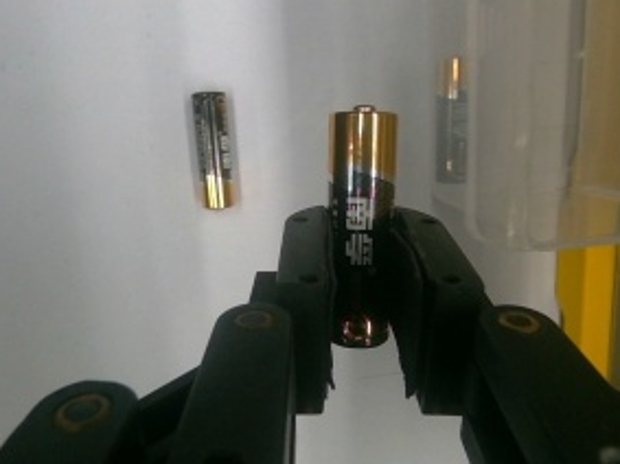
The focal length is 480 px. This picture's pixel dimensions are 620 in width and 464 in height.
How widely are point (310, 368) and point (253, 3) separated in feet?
0.574

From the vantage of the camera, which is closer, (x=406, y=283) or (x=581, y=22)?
(x=406, y=283)

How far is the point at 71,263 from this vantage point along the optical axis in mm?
217

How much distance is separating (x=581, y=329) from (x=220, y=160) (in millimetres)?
189

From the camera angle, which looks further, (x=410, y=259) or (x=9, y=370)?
(x=9, y=370)

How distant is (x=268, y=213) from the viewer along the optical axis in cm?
22.3

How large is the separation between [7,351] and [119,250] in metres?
0.071

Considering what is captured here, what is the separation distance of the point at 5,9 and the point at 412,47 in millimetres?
169

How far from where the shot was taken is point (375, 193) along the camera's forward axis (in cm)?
9.6

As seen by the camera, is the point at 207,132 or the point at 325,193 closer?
the point at 207,132

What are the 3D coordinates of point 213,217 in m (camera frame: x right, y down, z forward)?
(-0.044, -0.006, 0.221)

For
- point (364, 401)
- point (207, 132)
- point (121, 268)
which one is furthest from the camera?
point (364, 401)

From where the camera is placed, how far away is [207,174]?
0.667 ft

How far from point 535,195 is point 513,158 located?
23mm

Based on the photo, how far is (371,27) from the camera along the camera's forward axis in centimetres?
21.0

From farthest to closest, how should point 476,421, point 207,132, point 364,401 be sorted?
point 364,401 → point 207,132 → point 476,421

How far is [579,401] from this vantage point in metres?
0.055

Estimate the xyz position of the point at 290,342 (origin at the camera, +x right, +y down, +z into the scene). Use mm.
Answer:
(-3, 16, 68)

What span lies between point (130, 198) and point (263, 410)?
179 mm

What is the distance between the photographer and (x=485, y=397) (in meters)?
0.071

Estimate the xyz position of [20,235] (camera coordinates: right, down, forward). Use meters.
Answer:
(-0.127, 0.002, 0.212)

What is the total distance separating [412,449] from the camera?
0.262 meters

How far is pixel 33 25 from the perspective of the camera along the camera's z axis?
19.5cm
